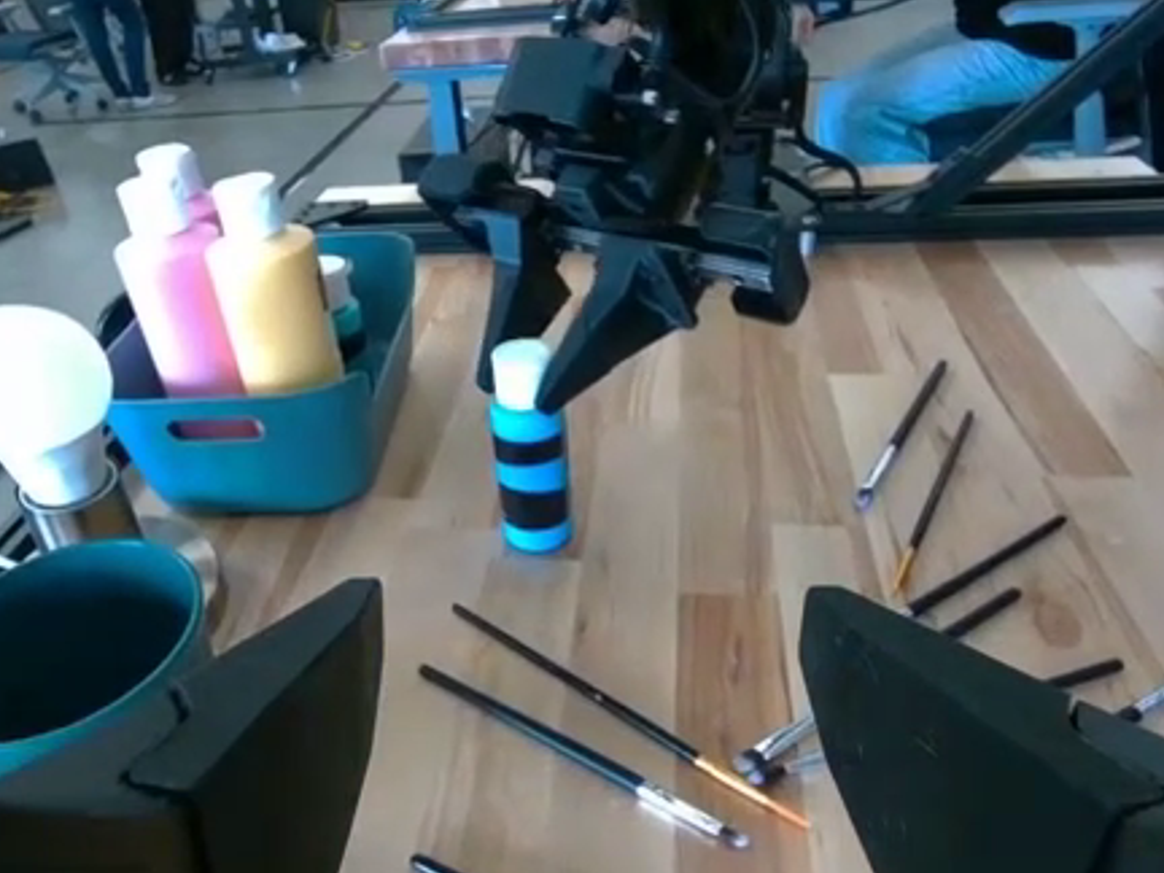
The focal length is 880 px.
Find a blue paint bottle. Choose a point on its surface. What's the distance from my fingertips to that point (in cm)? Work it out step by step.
Where the fingertips would meet: at (603, 639), depth ≈ 11.0 cm
Blue paint bottle: at (532, 470), depth ≈ 38.9 cm
Ahead = object depth - fingertip depth = 38.9 - 11.0 = 27.9 cm
Right of the fingertips ≈ -0.6 cm
Down from the fingertips ≈ -2.6 cm
Straight-line distance = sqrt(ahead^2 + right^2 + down^2) = sqrt(27.9^2 + (-0.6)^2 + (-2.6)^2) = 28.0 cm
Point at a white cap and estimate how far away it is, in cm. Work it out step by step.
Position in the image: (521, 357)
Edges: (521, 340), (521, 410)
Size in pixels = 410 - 340 = 70 px
Real size ≈ 3.0 cm
Distance from the camera = focal length * real size / size in pixels = 880 * 3.0 / 70 = 37.7 cm
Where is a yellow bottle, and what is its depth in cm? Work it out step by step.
Position in the image: (262, 260)
Edges: (241, 175), (295, 389)
Size in pixels = sqrt((295 - 241)^2 + (389 - 175)^2) = 221 px
Real size ≈ 9.9 cm
Distance from the camera = focal length * real size / size in pixels = 880 * 9.9 / 221 = 39.4 cm
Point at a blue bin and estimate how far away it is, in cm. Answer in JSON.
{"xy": [286, 470], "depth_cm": 43.1}
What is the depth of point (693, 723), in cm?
33.0
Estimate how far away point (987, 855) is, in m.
0.072
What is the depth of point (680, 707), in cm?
33.7
